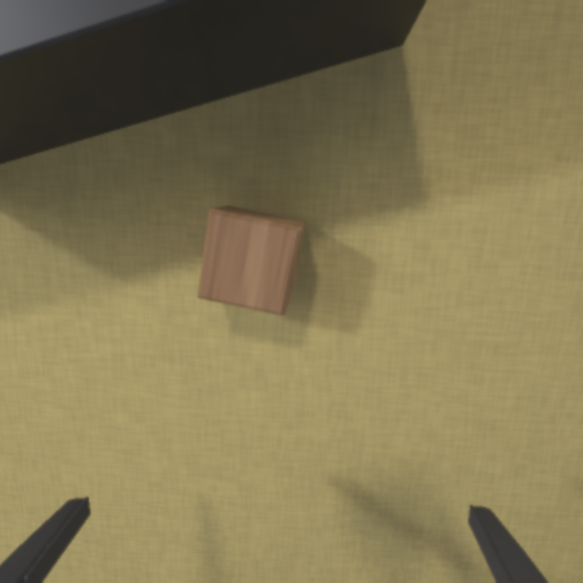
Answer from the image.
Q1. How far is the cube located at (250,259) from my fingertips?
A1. 7.5 centimetres

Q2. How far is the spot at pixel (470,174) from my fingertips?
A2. 13.4 centimetres

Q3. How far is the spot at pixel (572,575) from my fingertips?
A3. 17.9 centimetres

